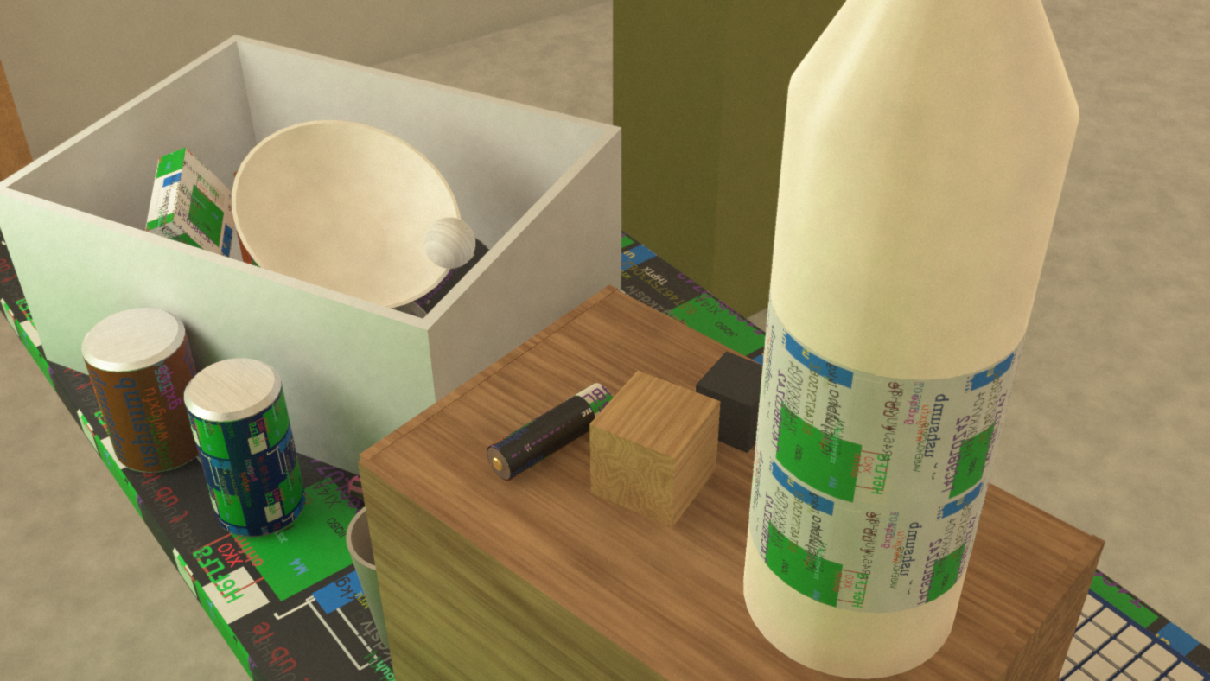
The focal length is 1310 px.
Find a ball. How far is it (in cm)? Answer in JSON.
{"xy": [449, 243], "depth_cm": 99.9}
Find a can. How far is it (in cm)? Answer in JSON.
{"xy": [245, 446], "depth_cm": 90.2}
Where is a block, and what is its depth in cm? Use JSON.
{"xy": [735, 398], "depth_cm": 60.4}
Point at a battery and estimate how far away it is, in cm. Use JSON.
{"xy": [547, 432], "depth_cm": 60.6}
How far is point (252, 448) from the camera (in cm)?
90.5
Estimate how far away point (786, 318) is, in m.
0.439
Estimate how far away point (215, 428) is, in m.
0.890
